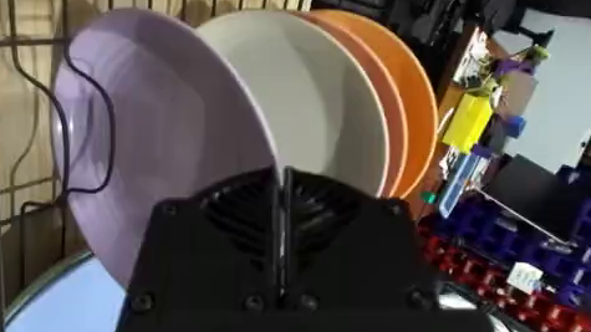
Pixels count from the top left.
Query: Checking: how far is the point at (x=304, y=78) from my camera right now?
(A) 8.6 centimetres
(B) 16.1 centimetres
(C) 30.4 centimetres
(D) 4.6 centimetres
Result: C
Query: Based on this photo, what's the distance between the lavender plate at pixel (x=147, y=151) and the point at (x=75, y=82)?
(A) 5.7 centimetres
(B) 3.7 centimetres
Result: A
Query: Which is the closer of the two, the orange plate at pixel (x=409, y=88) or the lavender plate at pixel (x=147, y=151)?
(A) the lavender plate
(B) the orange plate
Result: A
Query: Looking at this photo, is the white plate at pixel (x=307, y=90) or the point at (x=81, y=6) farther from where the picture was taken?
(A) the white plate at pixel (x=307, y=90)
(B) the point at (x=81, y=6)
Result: A
